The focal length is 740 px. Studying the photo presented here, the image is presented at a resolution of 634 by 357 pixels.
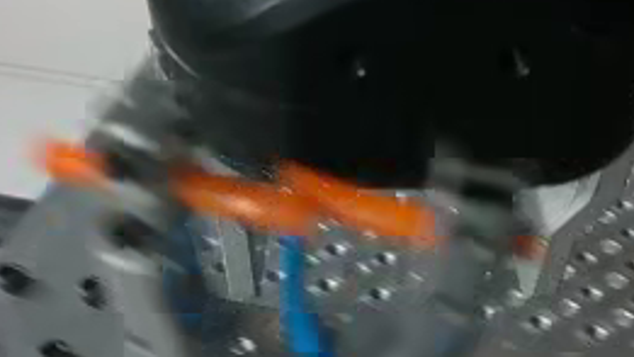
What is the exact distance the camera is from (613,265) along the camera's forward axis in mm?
295

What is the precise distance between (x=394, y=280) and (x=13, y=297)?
0.138 meters

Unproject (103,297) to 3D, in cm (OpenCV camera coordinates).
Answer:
(-7.6, 4.2, 26.1)

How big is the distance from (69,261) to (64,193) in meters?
0.042

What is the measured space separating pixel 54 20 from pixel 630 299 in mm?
1530

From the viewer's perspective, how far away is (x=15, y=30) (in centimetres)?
163.1

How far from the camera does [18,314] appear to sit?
0.836 ft

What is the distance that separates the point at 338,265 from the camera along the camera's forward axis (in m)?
0.284

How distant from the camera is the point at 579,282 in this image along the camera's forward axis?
28.6 cm

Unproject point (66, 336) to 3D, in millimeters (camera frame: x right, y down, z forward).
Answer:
(-84, 53, 249)

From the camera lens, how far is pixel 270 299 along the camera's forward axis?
26.4 centimetres

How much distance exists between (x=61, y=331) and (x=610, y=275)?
209 millimetres

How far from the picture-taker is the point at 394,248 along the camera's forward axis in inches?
11.64

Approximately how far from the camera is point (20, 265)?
10.57 inches

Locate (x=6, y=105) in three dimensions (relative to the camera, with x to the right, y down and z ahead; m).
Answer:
(-0.657, -0.152, 1.601)

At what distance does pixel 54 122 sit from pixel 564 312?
1.449 metres

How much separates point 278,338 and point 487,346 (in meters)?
0.074

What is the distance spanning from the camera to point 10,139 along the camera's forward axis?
4.939ft

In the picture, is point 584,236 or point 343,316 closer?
point 343,316
